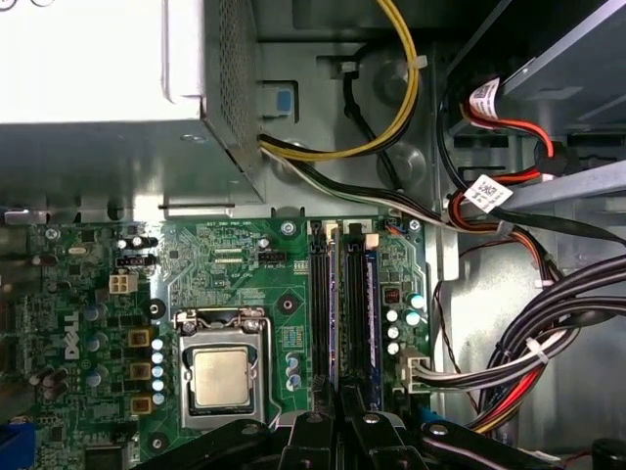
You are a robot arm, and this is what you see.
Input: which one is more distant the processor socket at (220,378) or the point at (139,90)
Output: I think the processor socket at (220,378).
